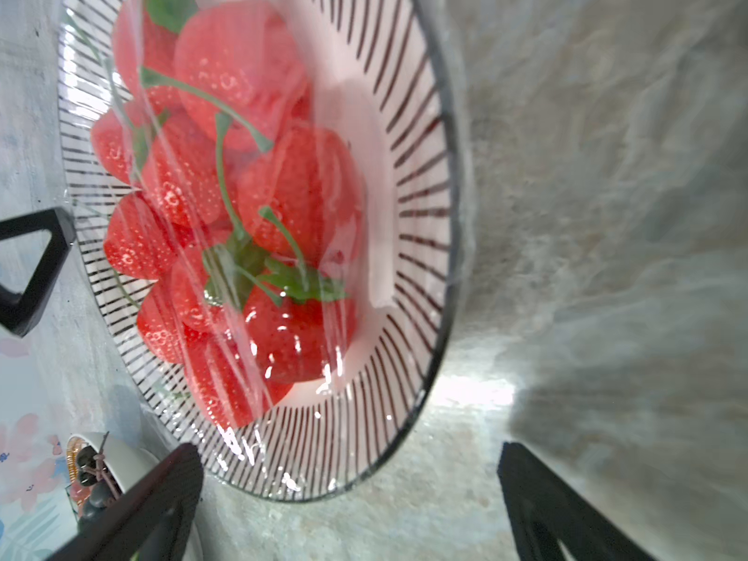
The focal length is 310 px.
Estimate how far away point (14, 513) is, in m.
0.519
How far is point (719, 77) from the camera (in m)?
0.070
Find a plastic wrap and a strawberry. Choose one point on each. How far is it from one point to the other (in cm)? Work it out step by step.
Plastic wrap: at (259, 219), depth: about 10.1 cm
Strawberry: at (168, 337), depth: about 13.3 cm
Offset in the image plane: about 6.3 cm
Depth offset = 13.3 - 10.1 = 3.2 cm
Straight-line distance = sqrt(offset in the image plane^2 + depth offset^2) = sqrt(6.3^2 + 3.2^2) = 7.1 cm
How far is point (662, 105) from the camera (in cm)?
7.5
